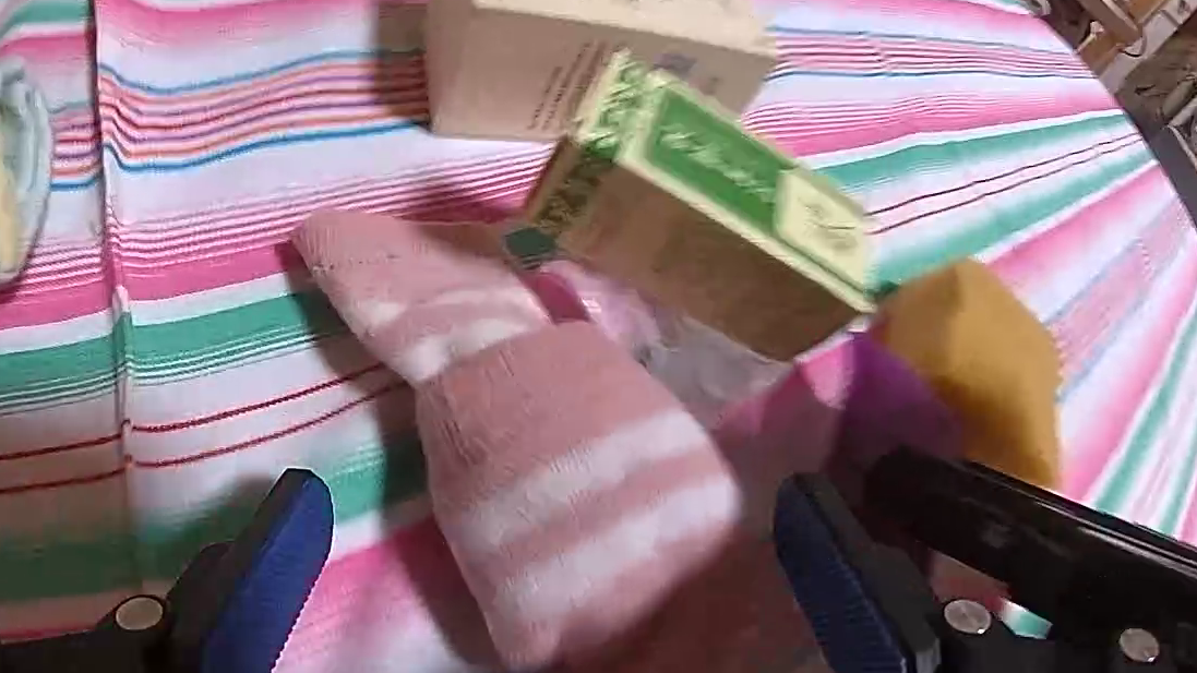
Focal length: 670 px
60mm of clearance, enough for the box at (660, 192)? Yes
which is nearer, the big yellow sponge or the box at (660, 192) The box
